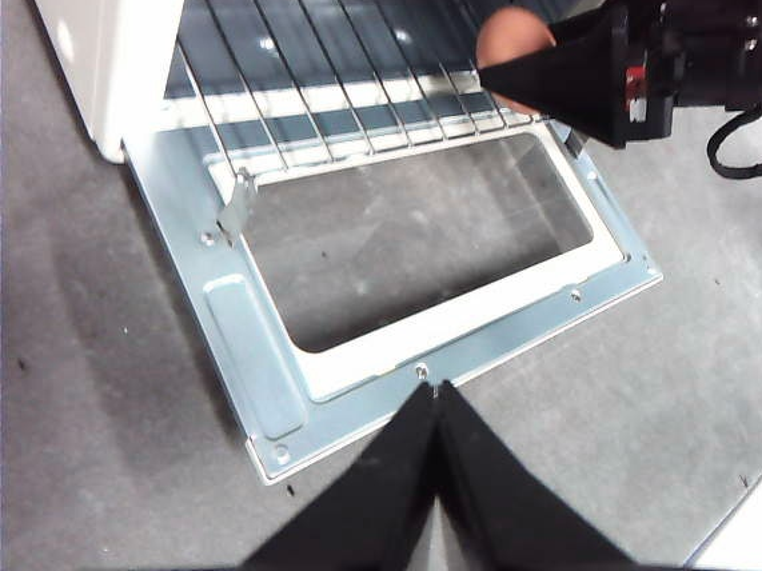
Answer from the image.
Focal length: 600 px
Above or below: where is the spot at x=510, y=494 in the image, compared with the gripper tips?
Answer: Below.
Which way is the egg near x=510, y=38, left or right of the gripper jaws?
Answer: Right.
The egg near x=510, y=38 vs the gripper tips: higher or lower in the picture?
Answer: Higher.
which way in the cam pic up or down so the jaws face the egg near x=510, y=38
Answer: Up.
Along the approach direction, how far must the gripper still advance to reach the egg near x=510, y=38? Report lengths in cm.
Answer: ~25.2 centimeters.
